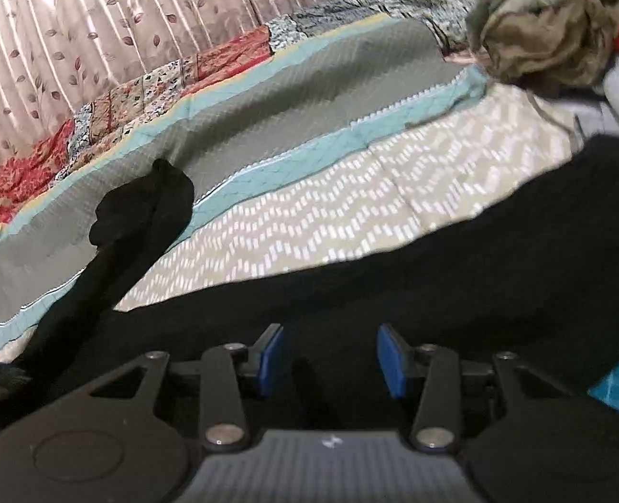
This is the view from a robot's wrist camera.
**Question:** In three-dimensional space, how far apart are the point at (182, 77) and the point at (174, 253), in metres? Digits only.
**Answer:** 0.696

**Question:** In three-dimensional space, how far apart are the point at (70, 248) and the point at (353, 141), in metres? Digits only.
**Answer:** 0.513

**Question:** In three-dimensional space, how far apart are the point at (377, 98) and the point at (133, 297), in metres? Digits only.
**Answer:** 0.371

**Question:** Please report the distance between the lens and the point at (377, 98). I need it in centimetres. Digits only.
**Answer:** 42.0

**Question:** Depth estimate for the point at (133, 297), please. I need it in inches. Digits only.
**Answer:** 13.1

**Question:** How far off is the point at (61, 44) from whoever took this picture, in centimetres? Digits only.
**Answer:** 88.3

